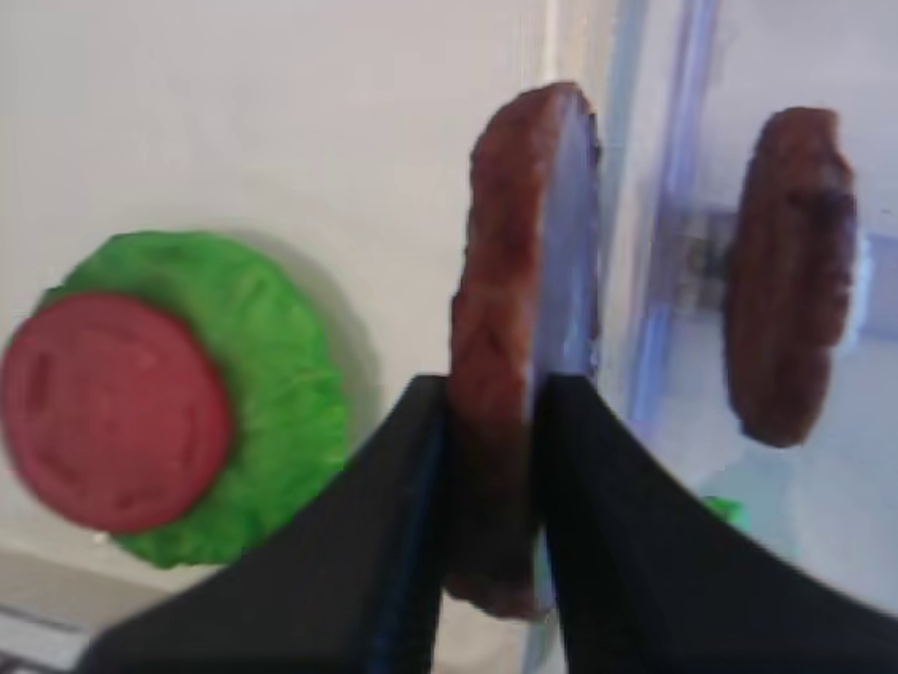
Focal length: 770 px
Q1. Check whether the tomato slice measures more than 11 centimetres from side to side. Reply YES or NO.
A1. NO

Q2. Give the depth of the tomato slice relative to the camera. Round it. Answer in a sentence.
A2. In this image, the depth of the tomato slice is roughly 26 centimetres.

